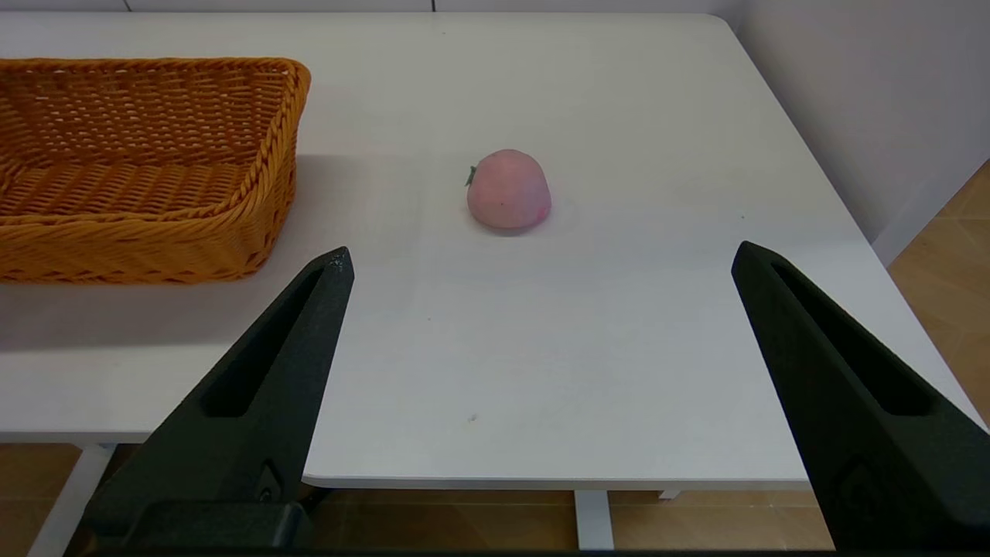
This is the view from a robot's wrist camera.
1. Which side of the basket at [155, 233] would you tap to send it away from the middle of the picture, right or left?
Right.
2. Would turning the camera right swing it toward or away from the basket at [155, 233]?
Away from.
